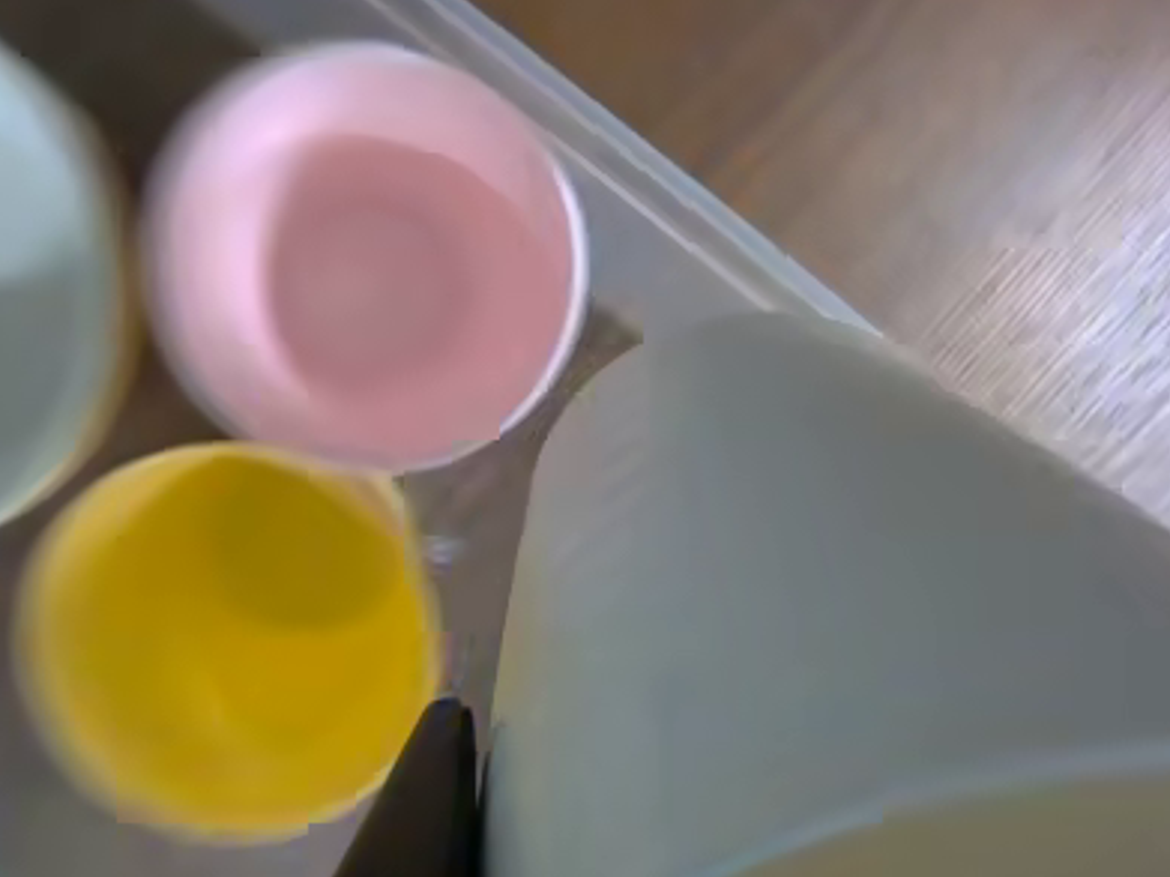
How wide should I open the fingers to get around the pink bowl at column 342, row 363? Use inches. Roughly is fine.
3
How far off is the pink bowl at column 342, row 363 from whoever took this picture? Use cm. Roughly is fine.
19
